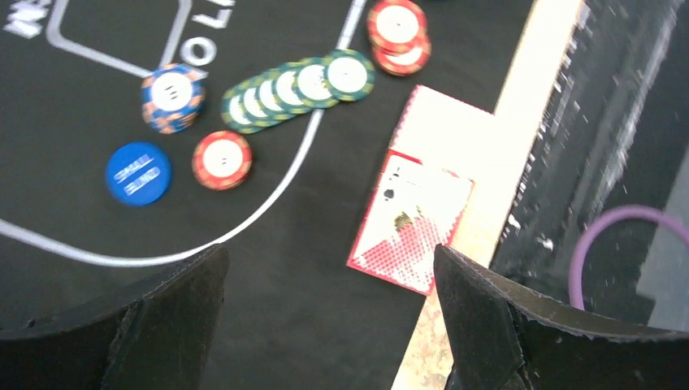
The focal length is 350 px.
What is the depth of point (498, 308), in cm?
8.7
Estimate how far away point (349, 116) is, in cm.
27.1
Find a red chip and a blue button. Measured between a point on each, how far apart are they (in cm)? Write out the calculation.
Red chip: at (221, 162), depth ≈ 25.6 cm
Blue button: at (140, 170), depth ≈ 26.8 cm
Offset in the image plane ≈ 6.8 cm
Depth offset = 26.8 - 25.6 = 1.2 cm
Total distance = √(offset in the image plane² + depth offset²) = √(6.8² + 1.2²) = 6.9 cm
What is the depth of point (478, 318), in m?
0.100
